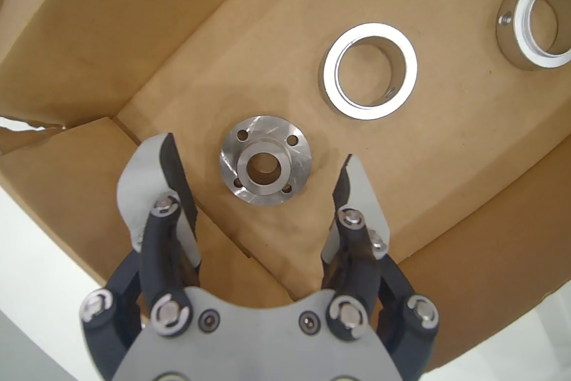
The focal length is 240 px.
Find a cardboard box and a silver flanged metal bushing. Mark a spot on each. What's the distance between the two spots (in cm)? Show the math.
Cardboard box: at (142, 15), depth ≈ 10.9 cm
Silver flanged metal bushing: at (265, 153), depth ≈ 14.8 cm
Gap in the image plane ≈ 8.8 cm
Depth gap = 14.8 − 10.9 = 3.9 cm
Total distance = √(gap in the image plane² + depth gap²) = √(8.8² + 3.9²) = 9.6 cm
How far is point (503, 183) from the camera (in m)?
0.142
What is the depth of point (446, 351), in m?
0.108
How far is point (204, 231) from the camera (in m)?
0.145
